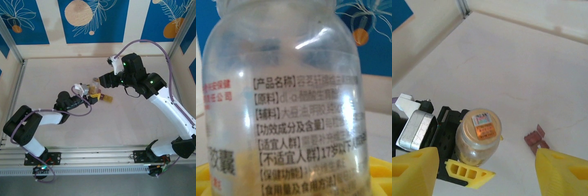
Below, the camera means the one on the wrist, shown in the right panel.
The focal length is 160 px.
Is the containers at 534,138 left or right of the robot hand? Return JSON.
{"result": "right"}
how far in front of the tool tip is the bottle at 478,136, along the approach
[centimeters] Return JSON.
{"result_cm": 5.0}
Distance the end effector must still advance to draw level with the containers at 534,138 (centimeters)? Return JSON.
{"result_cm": 24.6}
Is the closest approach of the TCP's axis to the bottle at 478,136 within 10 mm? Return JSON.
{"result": false}
